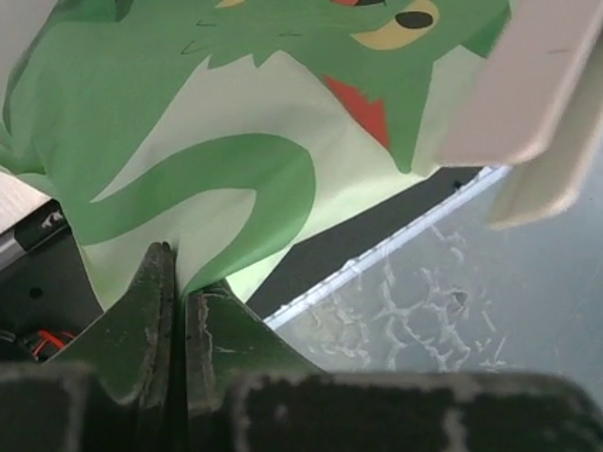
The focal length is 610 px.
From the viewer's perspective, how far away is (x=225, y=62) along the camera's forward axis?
5.81 inches

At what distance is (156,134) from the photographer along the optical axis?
142 mm

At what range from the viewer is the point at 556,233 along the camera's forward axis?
384 mm

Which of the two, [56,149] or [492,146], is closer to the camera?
[492,146]

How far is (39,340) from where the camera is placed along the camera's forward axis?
284 millimetres

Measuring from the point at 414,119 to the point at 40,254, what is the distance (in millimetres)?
202

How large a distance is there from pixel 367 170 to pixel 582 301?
0.340 m

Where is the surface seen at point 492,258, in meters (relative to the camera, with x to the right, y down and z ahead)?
(0.106, 0.018, 0.376)

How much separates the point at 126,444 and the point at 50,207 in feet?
0.788

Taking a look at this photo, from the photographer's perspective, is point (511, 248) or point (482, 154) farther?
point (511, 248)

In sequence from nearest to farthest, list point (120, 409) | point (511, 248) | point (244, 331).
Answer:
point (120, 409), point (244, 331), point (511, 248)

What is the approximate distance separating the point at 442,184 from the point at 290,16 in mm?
196

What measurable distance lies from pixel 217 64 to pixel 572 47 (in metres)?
0.075

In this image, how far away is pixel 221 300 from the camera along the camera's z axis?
0.104 metres

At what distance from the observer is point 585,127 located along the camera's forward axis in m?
0.131

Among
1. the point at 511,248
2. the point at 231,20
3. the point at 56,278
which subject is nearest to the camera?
the point at 231,20

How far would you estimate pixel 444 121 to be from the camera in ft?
0.424

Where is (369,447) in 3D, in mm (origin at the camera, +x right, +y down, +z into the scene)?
(3, 11, 33)

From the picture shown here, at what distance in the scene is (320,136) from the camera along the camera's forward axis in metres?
0.129

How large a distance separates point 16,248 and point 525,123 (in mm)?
225

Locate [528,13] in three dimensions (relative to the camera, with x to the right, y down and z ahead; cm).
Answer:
(4.7, -4.5, 13.6)

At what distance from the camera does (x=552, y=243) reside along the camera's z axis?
38.7 cm

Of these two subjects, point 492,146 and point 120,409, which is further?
point 492,146
